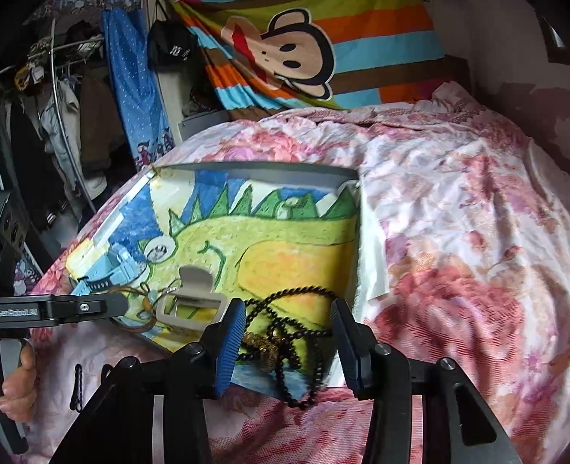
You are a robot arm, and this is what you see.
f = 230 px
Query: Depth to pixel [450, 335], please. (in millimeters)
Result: Approximately 120 mm
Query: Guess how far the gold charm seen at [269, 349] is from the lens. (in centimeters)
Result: Approximately 14.0 cm
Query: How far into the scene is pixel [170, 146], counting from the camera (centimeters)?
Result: Approximately 120.3 cm
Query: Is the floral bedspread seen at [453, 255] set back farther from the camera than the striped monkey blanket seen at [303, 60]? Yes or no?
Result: No
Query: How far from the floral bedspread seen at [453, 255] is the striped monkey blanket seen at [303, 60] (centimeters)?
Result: Approximately 142.1 cm
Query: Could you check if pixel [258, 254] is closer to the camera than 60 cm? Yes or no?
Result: Yes
